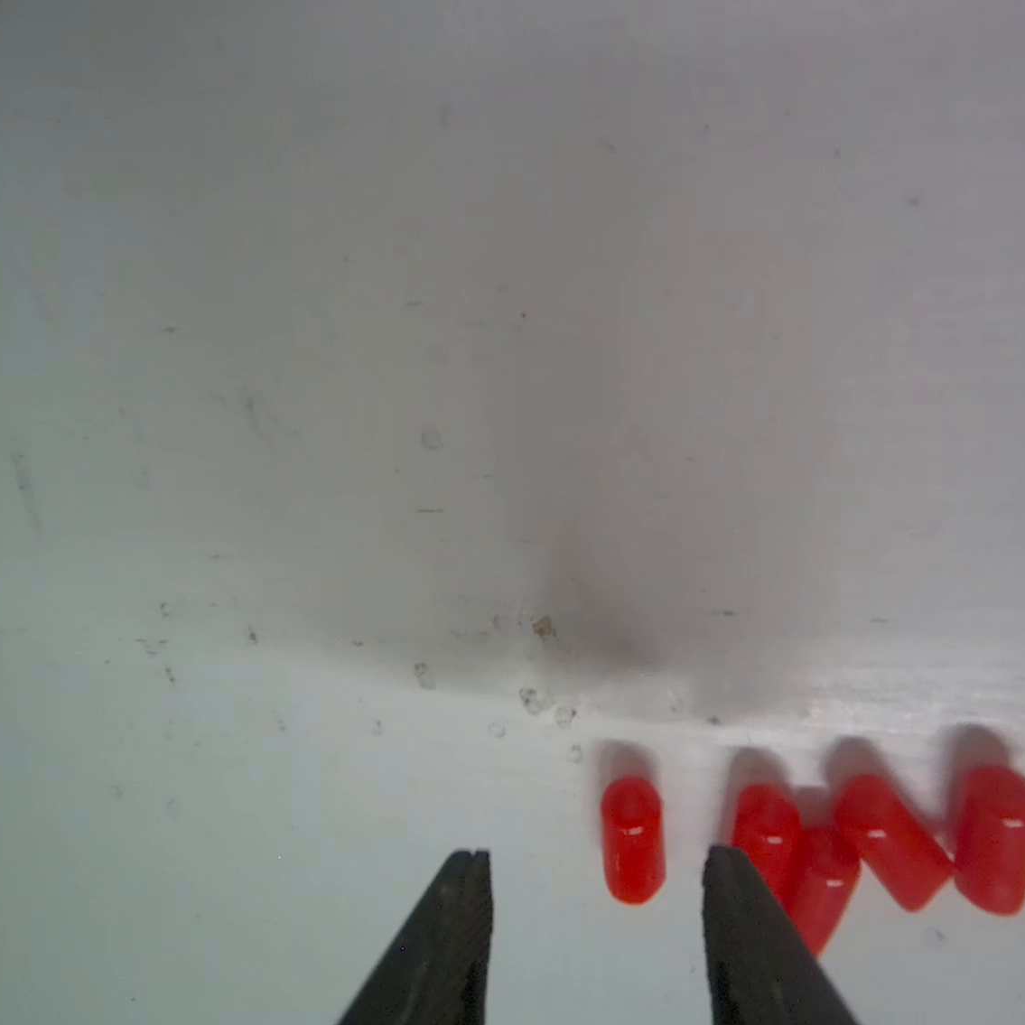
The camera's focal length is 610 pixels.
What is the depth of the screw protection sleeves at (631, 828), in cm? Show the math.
True span ≈ 2.5 cm
Edges: (629, 774), (636, 905)
Span in the image = sqrt((636 - 629)^2 + (905 - 774)^2) = 131 px
Depth = focal length * true span / span in the image = 610 * 2.5 / 131 = 11.6 cm
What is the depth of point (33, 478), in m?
0.12
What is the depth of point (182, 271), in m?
0.10
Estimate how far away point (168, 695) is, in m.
0.13
